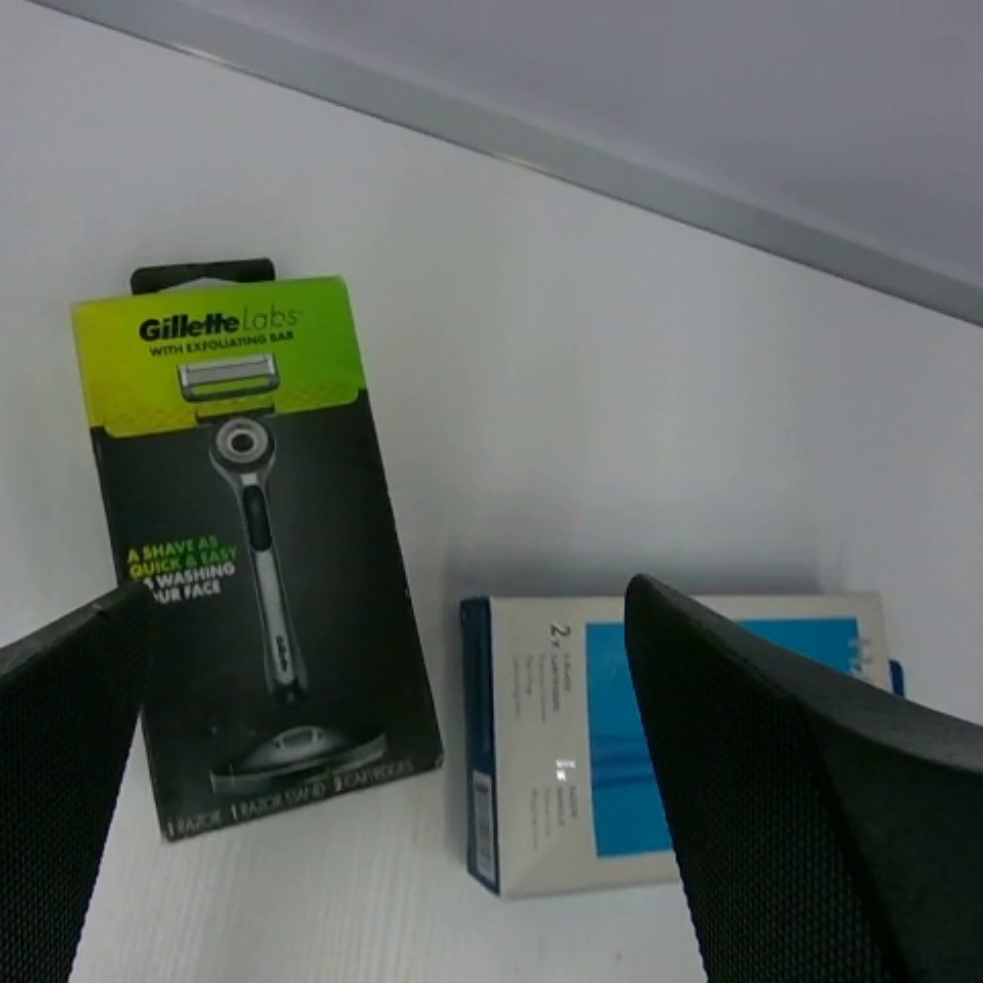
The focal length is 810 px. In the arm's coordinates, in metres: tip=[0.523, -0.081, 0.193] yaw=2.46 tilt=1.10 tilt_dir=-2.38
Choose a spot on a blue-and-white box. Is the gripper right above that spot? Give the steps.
Blue-and-white box: pixel (568, 818)
Where the gripper would land: (292, 625)
Gap right in the image ~ 0.110 m
Gap up in the image ~ -0.072 m
Image right, in the arm's axes = (cos(yaw), sin(yaw)) = (cos(2.46), sin(2.46)) = (-0.777, 0.630)
Image up, in the arm's axes = (-sin(yaw), cos(yaw)) = (-0.630, -0.777)
Move = gap right * image right + gap up * image up = 0.110 * (-0.777, 0.630) + (-0.072) * (-0.630, -0.777) = (-0.040, 0.125) m
New position = tip + move = (0.523, -0.081) + (-0.040, 0.125) = (0.483, 0.044) m
Distance to move = sqrt((-0.040)**2 + 0.125**2) = 0.131 m
Lined up (within 0.02 m)? 0.131 >= 0.02, so no
